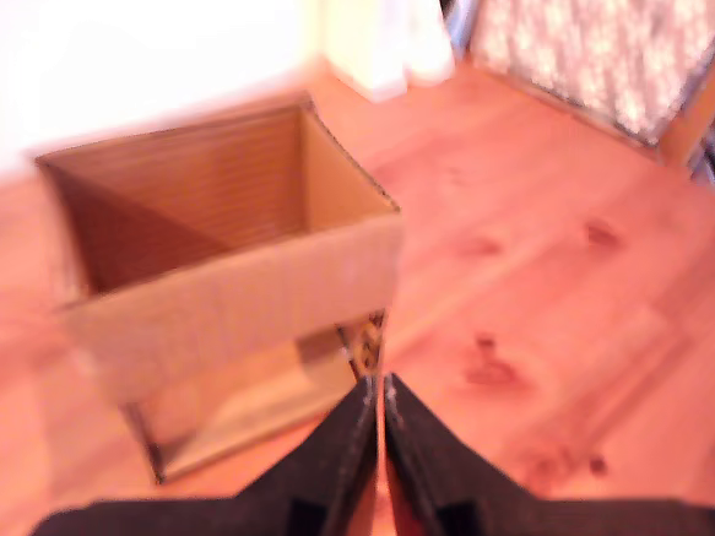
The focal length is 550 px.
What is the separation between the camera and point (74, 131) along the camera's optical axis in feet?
1.811

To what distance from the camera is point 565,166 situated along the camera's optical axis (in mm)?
586

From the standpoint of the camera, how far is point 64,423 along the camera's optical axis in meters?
0.364

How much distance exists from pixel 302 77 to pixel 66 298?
53.3 centimetres

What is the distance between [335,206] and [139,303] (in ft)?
0.435

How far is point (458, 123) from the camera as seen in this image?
2.076ft

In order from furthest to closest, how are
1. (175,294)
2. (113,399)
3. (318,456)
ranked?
(113,399)
(175,294)
(318,456)

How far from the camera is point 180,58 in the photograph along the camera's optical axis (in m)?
0.581

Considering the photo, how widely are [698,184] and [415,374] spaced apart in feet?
1.282

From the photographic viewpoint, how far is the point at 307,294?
26.7cm

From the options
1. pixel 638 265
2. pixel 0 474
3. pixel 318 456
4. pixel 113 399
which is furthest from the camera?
pixel 638 265

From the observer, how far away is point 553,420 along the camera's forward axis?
0.383m

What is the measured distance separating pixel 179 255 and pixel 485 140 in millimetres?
388

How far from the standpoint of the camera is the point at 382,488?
0.346 metres

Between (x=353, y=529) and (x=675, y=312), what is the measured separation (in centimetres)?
45.2

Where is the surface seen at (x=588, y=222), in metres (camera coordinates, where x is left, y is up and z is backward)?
(-0.218, 0.043, -0.526)

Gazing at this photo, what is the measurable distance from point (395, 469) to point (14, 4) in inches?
20.52

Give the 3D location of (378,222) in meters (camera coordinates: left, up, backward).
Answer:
(-0.010, 0.021, -0.255)

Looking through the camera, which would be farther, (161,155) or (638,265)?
(638,265)

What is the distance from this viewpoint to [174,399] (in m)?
0.363

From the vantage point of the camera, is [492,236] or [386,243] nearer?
[386,243]

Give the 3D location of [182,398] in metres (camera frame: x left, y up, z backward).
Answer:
(0.115, -0.085, -0.364)

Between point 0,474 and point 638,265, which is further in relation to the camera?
point 638,265
